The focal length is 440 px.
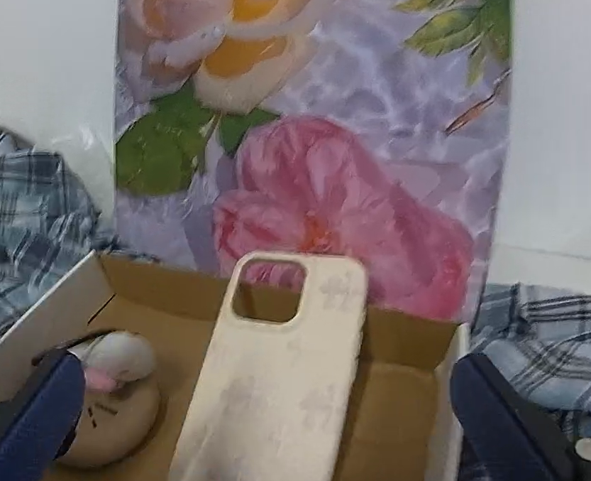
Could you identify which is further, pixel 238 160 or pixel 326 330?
pixel 238 160

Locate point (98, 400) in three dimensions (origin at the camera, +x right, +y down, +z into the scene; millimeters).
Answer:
(-104, 87, 206)

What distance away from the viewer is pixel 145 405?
207mm

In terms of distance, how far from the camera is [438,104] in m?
0.223

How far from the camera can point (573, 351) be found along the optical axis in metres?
0.193

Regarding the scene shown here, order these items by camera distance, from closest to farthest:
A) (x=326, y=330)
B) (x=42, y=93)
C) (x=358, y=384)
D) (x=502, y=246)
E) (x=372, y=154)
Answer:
1. (x=326, y=330)
2. (x=358, y=384)
3. (x=372, y=154)
4. (x=502, y=246)
5. (x=42, y=93)

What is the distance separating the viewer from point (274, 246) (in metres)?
0.294

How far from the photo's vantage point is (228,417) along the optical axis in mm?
187

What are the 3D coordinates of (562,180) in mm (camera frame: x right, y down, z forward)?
(210, -45, 294)

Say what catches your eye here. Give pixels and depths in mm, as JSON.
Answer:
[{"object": "floral board", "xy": [316, 74], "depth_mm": 250}, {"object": "shallow cardboard box", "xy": [408, 344], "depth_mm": 222}, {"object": "cream phone case", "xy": [273, 415], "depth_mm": 184}]

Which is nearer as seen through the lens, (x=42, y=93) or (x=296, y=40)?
(x=296, y=40)

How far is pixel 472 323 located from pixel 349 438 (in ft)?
0.336

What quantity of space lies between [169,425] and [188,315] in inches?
3.16

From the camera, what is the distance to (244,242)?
30.4cm

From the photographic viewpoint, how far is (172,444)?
201mm

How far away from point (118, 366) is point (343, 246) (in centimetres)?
15.0

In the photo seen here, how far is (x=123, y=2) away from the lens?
304mm

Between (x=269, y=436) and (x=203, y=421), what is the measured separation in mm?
32
